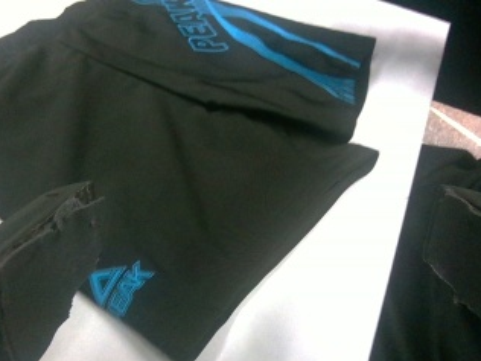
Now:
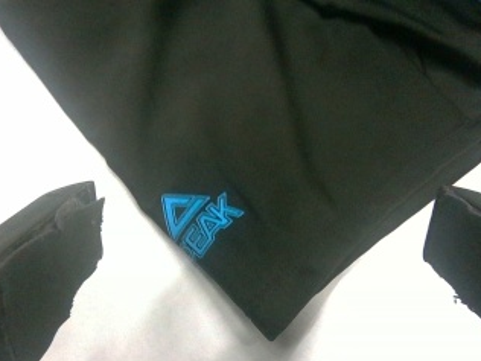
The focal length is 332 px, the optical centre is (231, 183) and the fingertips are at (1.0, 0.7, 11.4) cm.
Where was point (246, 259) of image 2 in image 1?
[159, 309]
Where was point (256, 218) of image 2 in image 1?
[164, 275]
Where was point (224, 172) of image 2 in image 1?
[137, 245]
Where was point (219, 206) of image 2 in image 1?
[134, 272]
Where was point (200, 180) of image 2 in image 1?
[118, 255]
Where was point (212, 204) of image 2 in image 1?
[128, 272]
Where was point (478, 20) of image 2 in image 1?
[319, 99]
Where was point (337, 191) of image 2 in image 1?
[228, 243]
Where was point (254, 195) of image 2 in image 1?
[162, 258]
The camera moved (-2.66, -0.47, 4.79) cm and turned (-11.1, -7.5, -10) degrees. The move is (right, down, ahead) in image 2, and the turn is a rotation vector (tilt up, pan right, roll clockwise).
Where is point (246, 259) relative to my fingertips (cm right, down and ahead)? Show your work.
In image 1: (159, 309)
Lens distortion: small
Corrected for the turn = (159, 309) rotated by (11.1, 7.5, 10) degrees = (192, 228)
Parallax in x = 192 - 246 = -54 px
Pixels from centre = 192 - 231 = -39 px
Depth = (focal length · move right - pixels from centre · move ahead) / parallax = (332 · (-2.66) - (-39) · 4.79) / (-54) = (-883.12 - (-186.81)) / (-54) = -696.31 / (-54) = 12.9 cm
Right of the camera = (x - centre x) · depth / focal length = (246 - 231) · 12.9 / 332 = 0.6 cm
Down from the camera = (y - centre y) · depth / focal length = (259 - 183) · 12.9 / 332 = 3.0 cm
From the fingertips = (right, down, depth) - fingertips = (0.6, 3.0, 12.9) - (1.0, 0.7, 11.4) = (-0.4, 2.3, 1.5) cm
Would closing now pinch that exact spot? no
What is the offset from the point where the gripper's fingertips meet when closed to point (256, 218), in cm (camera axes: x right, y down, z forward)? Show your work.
In image 1: (164, 275)
Lens distortion: small
Corrected for the turn = (164, 275) rotated by (11.1, 7.5, 10) degrees = (201, 199)
Parallax in x = 201 - 256 = -55 px
Pixels from centre = 201 - 231 = -30 px
Depth = (focal length · move right - pixels from centre · move ahead) / parallax = (332 · (-2.66) - (-30) · 4.79) / (-55) = (-883.12 - (-143.7)) / (-55) = -739.42 / (-55) = 13.4 cm
Right of the camera = (x - centre x) · depth / focal length = (256 - 231) · 13.4 / 332 = 1.0 cm
Down from the camera = (y - centre y) · depth / focal length = (218 - 183) · 13.4 / 332 = 1.4 cm
From the fingertips = (right, down, depth) - fingertips = (1.0, 1.4, 13.4) - (1.0, 0.7, 11.4) = (0.0, 0.7, 2.0) cm
Would closing now pinch that exact spot? no
